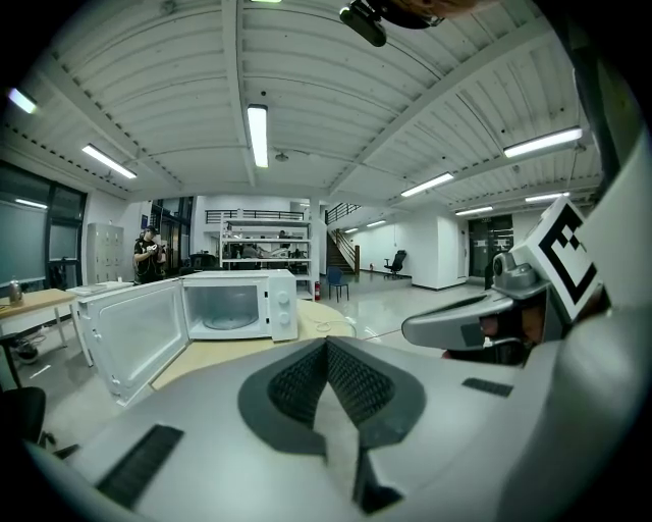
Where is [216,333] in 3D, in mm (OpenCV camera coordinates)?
(-413, 275, 483)

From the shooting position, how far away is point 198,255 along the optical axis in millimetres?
1238

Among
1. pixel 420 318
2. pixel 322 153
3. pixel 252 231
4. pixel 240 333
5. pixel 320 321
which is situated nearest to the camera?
pixel 420 318

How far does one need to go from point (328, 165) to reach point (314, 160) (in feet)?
1.110

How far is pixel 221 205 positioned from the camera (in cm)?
479.0

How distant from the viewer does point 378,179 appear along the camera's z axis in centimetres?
329.1

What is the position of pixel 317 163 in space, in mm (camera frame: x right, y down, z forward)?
(-154, -1926, 2725)

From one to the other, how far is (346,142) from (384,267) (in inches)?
173.53

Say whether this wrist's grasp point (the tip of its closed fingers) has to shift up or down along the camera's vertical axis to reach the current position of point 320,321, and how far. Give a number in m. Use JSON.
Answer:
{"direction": "down", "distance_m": 0.249}

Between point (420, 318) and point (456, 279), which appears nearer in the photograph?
point (420, 318)

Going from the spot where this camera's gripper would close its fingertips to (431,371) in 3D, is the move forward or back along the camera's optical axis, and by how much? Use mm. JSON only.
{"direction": "back", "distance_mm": 61}

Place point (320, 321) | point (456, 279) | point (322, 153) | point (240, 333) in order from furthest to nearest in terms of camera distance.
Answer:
point (456, 279) > point (322, 153) > point (320, 321) > point (240, 333)

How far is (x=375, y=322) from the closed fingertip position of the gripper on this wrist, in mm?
2612

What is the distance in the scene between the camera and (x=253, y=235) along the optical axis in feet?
11.815

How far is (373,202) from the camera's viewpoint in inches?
172.49

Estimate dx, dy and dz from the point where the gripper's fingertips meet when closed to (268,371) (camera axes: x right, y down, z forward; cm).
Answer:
(-3.2, -0.7, -5.5)

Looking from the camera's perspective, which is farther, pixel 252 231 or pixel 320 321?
pixel 252 231

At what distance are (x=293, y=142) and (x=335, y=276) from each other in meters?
2.934

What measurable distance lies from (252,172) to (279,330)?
3169mm

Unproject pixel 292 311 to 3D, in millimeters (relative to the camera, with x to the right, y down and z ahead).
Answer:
(-118, 182, 541)

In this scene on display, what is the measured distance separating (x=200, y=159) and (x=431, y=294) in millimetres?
6444

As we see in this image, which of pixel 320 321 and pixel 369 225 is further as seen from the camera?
pixel 369 225

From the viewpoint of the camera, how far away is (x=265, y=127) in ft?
4.423

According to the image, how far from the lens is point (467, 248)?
4758 millimetres

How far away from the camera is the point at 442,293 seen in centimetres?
399.4

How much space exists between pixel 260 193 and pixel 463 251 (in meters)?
6.991

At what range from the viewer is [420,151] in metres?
2.104
